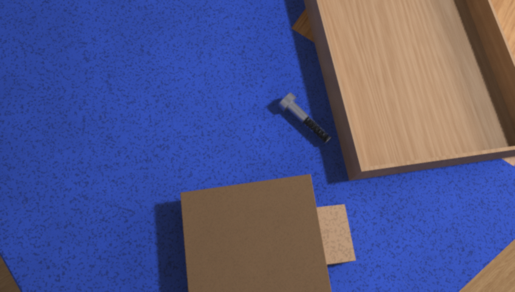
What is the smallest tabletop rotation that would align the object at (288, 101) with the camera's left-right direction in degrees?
44
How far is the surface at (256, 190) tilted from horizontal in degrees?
11
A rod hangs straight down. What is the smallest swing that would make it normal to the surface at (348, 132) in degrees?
89
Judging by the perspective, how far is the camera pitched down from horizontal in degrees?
69
